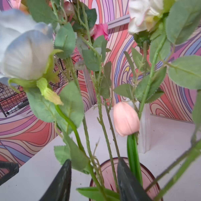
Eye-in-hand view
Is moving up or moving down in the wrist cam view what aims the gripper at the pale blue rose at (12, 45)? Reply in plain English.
I'd say up.
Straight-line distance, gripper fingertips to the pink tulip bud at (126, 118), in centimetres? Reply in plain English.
My estimate: 7.4 centimeters.
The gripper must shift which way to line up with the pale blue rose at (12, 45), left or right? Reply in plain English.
Pretty sure it's left.
